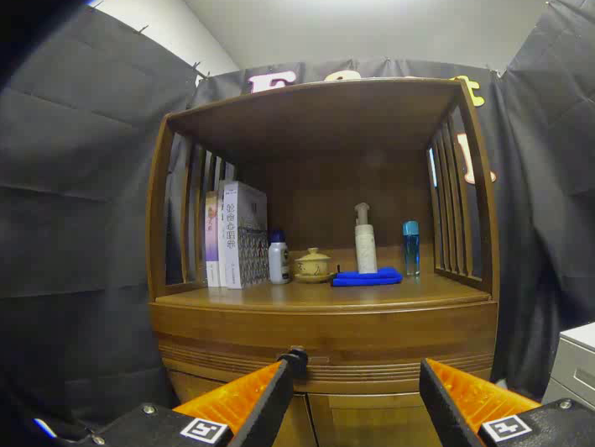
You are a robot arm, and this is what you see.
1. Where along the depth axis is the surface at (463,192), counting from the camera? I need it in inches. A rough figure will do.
It's about 15 in away.
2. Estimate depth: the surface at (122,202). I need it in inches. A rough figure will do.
The depth is 39 in.
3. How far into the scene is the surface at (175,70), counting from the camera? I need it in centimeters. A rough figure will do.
Somewhere near 121 cm.
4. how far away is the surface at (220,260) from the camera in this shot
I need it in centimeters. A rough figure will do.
Maybe 58 cm.
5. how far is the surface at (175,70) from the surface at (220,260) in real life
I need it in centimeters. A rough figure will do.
That's roughly 137 cm.
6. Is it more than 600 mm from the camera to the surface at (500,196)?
Yes
